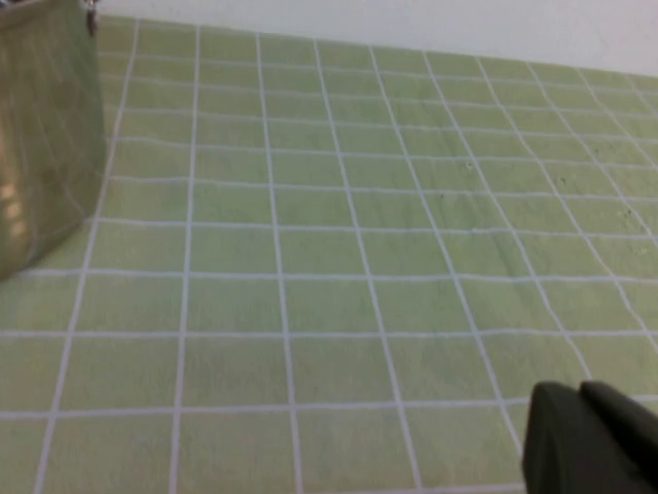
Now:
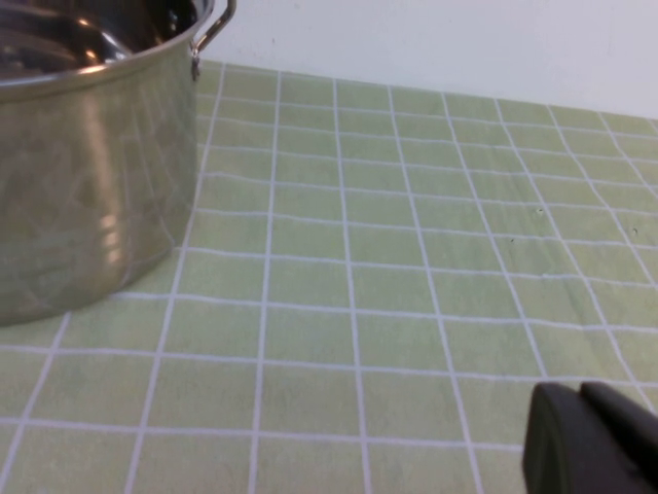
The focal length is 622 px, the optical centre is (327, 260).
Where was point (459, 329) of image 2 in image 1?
[389, 289]
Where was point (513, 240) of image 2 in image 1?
[443, 195]
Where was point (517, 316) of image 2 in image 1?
[447, 272]
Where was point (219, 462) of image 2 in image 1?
[139, 442]
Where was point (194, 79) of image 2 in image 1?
[92, 34]
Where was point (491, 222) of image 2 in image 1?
[421, 178]
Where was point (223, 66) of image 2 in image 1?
[137, 21]
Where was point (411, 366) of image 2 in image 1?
[341, 330]
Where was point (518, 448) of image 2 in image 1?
[449, 404]
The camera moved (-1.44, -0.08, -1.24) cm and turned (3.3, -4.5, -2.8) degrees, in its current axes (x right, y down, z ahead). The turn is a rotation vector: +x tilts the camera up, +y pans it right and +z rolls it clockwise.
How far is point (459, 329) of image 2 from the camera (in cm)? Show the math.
Same point in image 1: (389, 289)
Lens distortion: small
With the camera's turn undone = (389, 289) rotated by (-3.3, 4.5, 2.8) degrees = (437, 330)
Parallax in x = 437 - 459 = -22 px
Pixels from centre = 437 - 327 = 110 px
Depth = (focal length × move right - pixels from centre × move ahead) / parallax = (622 × (-1.44) - 110 × (-1.24)) / (-22) = (-895.68 - (-136.4)) / (-22) = -759.28 / (-22) = 34.5 cm
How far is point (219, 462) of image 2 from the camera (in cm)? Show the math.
Same point in image 1: (139, 442)
Lens distortion: small
With the camera's turn undone = (139, 442) rotated by (-3.3, 4.5, 2.8) degrees = (179, 469)
Parallax in x = 179 - 219 = -40 px
Pixels from centre = 179 - 327 = -148 px
Depth = (focal length × move right - pixels from centre × move ahead) / parallax = (622 × (-1.44) - (-148) × (-1.24)) / (-40) = (-895.68 - 183.52) / (-40) = -1079.2 / (-40) = 27.0 cm
